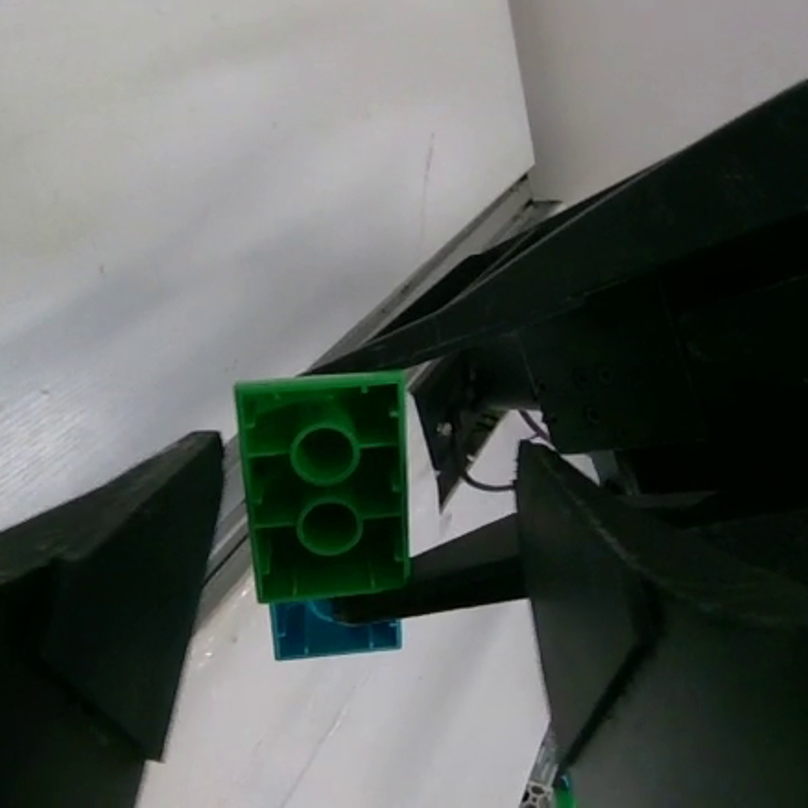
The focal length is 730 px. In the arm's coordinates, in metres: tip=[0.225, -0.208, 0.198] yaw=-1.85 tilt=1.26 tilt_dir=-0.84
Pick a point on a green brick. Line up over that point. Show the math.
Green brick: at (321, 439)
Where the gripper would land: (363, 452)
Offset right in the picture ≈ -0.010 m
Offset up in the picture ≈ 0.002 m
Picture right, in the arm's axes = (cos(yaw), sin(yaw)) = (cos(-1.85), sin(-1.85)) = (-0.276, -0.961)
Picture up, in the arm's axes = (-sin(yaw), cos(yaw)) = (0.961, -0.276)
Move = offset right · picture right + offset up · picture up = -0.010 · (-0.276, -0.961) + 0.002 · (0.961, -0.276) = (0.005, 0.009) m
Goal = tip + move = (0.225, -0.208) + (0.005, 0.009) = (0.230, -0.199) m
Length of the move = √(0.005² + 0.009²) = 0.010 m
Already lined up (within 0.02 m)? 0.010 < 0.02, so yes
